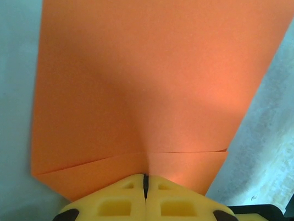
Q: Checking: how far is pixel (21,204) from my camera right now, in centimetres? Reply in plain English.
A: Measured from the camera, pixel (21,204) is 6.4 centimetres away.
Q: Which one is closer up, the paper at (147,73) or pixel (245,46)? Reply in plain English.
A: Of the paper at (147,73) and pixel (245,46), the camera is closer to the paper at (147,73).
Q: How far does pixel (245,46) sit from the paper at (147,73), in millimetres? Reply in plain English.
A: The paper at (147,73) and pixel (245,46) are 63 millimetres apart.
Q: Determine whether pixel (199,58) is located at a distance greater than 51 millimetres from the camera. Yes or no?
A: yes
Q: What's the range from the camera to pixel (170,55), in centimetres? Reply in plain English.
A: Pixel (170,55) lies at roughly 7.9 centimetres from the camera.
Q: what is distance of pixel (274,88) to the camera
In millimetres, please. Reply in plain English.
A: The range from the camera to pixel (274,88) is 155 millimetres.
